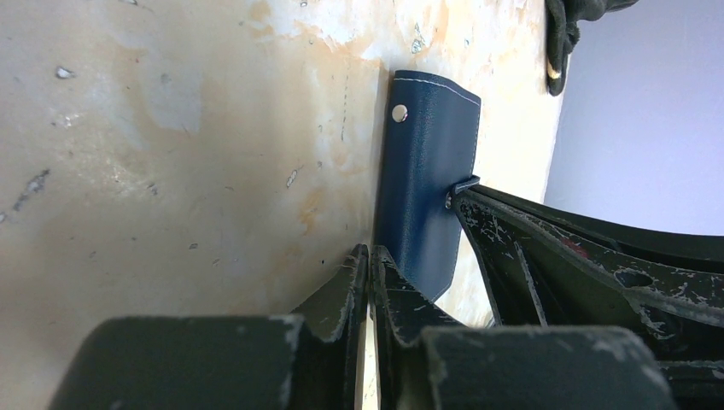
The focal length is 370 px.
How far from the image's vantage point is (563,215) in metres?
0.147

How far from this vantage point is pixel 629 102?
0.537m

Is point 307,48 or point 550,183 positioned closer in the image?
point 307,48

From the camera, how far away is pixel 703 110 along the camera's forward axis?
0.494m

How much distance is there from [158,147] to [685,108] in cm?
65.5

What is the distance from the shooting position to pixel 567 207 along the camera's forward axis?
63.1 centimetres

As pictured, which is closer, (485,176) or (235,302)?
(235,302)

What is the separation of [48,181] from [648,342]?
0.156 m

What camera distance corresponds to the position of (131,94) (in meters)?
0.071

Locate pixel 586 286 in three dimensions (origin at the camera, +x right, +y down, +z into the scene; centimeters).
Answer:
(7.7, 2.9, 12.9)

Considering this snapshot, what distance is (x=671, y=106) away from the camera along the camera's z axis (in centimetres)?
51.1

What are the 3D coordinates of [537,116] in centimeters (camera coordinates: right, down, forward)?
(18.2, -9.5, 39.5)

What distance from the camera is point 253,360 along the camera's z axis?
0.031m

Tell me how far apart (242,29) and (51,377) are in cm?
8.3

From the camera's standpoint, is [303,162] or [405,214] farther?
[405,214]

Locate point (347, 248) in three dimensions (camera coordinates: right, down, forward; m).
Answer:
(-0.008, 0.017, 0.146)

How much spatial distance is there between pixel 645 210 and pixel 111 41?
2.280 ft

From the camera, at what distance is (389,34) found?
0.139 metres

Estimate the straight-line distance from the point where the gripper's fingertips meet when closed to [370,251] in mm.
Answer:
10

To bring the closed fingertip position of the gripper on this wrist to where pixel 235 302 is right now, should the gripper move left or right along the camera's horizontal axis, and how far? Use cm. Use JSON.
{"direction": "left", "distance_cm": 3.8}

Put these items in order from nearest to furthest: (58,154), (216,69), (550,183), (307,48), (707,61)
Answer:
1. (58,154)
2. (216,69)
3. (307,48)
4. (707,61)
5. (550,183)

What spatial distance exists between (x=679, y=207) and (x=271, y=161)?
0.658 meters

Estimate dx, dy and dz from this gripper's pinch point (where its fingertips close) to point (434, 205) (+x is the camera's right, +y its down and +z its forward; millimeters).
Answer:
(30, -19, 18)

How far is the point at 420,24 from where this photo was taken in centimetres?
15.6

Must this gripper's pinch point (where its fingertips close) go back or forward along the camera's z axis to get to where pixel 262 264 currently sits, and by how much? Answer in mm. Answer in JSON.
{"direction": "back", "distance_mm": 39}

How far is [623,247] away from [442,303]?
147 mm

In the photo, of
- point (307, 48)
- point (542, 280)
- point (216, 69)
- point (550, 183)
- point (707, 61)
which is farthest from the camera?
point (550, 183)
